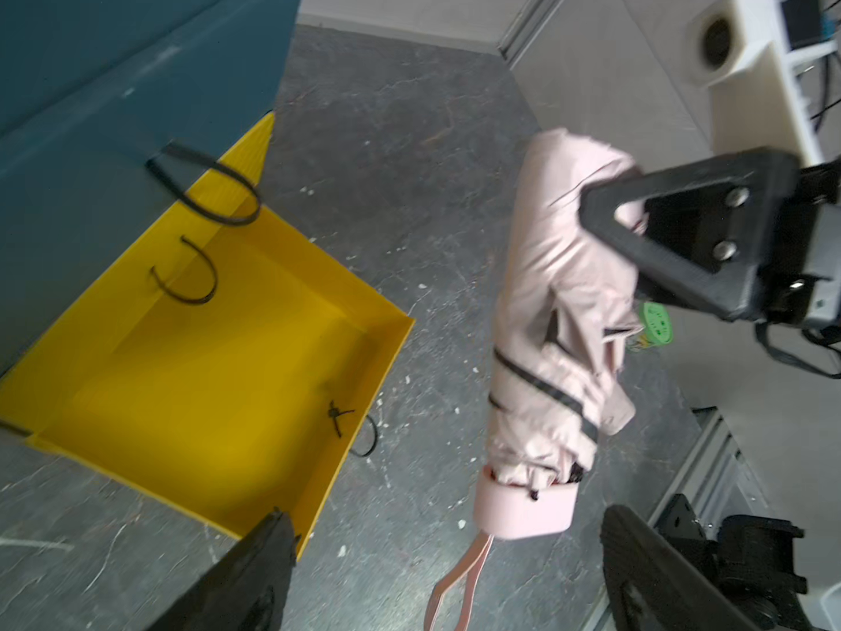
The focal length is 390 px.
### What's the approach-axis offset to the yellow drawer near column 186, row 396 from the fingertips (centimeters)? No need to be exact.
16 cm

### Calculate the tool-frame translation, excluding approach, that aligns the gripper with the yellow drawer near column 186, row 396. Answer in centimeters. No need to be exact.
19 cm left, 9 cm down

